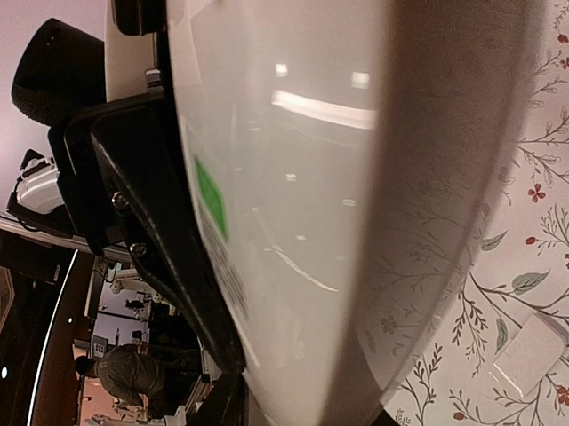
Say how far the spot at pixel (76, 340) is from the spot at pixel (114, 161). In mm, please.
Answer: Around 4045 mm, point to point.
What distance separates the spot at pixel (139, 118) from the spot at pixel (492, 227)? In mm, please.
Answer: They're about 246 mm apart.
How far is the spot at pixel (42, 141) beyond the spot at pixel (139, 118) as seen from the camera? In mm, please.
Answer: About 430 mm.
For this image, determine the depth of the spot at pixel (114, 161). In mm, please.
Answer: Maybe 72 mm.
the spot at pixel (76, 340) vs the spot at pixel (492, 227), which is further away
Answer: Farther: the spot at pixel (76, 340)
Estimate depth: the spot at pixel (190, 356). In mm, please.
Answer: Roughly 3076 mm.
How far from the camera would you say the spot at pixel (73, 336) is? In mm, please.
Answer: I'd say 3120 mm.
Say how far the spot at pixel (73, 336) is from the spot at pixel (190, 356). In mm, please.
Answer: Around 1750 mm, point to point.
